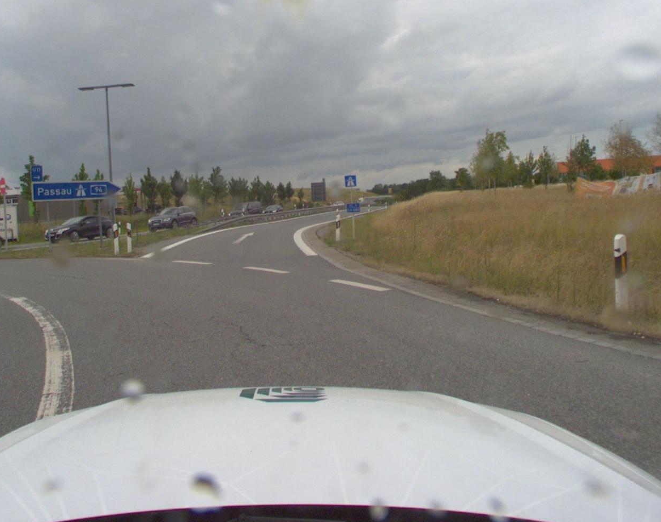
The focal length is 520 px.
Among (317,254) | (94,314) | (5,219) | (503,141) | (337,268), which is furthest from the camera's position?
(503,141)

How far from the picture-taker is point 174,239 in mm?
23786

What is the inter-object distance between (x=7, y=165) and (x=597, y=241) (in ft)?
64.1

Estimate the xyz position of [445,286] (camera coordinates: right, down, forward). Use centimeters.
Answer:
(180, 38, 879)

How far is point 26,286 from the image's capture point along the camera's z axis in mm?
9777

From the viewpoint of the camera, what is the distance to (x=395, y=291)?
331 inches

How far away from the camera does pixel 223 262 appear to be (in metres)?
13.1

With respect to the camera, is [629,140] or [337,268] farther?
[629,140]

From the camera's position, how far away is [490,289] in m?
7.99

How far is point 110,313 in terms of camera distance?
7146 millimetres

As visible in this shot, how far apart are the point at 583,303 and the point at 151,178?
5695 cm

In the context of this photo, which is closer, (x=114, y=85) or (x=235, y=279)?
(x=235, y=279)

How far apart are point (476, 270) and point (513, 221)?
827 cm

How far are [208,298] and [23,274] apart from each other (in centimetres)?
672

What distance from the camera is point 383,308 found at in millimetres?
7140

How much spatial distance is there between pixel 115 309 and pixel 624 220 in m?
10.8

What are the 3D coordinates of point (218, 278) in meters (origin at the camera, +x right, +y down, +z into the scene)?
(-2.32, 0.33, 10.31)

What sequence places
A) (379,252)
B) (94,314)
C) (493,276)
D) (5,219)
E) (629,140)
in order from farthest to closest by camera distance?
1. (629,140)
2. (5,219)
3. (379,252)
4. (493,276)
5. (94,314)

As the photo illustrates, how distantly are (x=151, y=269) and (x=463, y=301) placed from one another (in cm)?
751

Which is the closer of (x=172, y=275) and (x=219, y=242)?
(x=172, y=275)

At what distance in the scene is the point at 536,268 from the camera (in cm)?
900

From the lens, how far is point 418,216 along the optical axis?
26.5 m

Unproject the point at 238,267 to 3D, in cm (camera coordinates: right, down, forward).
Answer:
(-221, 13, 1193)
